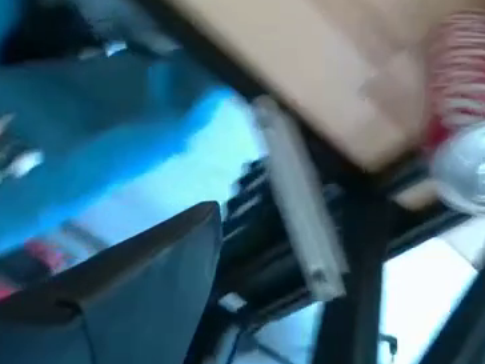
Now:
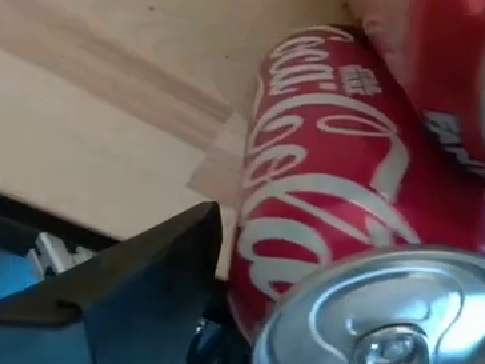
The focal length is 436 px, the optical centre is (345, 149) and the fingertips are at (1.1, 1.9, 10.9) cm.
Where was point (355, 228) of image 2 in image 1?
out of view
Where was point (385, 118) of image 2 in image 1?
out of view
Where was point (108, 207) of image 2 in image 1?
[305, 87]
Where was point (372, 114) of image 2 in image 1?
out of view
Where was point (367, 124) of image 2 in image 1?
out of view
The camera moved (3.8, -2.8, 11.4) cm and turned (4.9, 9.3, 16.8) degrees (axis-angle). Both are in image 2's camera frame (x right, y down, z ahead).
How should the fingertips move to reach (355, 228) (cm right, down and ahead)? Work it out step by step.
Match in image 1: out of view, so can't triangulate
Estimated depth ≈ 7.6 cm
Right of the camera = (x - centre x) * depth / focal length = (355 - 345) * 7.6 / 436 = 0.2 cm
Down from the camera = (y - centre y) * depth / focal length = (228 - 149) * 7.6 / 436 = 1.4 cm
From the fingertips = (right, down, depth) - fingertips = (0.2, 1.4, 7.6) - (1.1, 1.9, 10.9) = (-0.9, -0.5, -3.3) cm
Between the fingers? maybe
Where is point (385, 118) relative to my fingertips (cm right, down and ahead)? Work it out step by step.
Match in image 1: out of view, so can't triangulate
Estimated depth ≈ 9.6 cm
Right of the camera = (x - centre x) * depth / focal length = (385 - 345) * 9.6 / 436 = 0.9 cm
Down from the camera = (y - centre y) * depth / focal length = (118 - 149) * 9.6 / 436 = -0.7 cm
From the fingertips = (right, down, depth) - fingertips = (0.9, -0.7, 9.6) - (1.1, 1.9, 10.9) = (-0.2, -2.6, -1.3) cm
Between the fingers? no
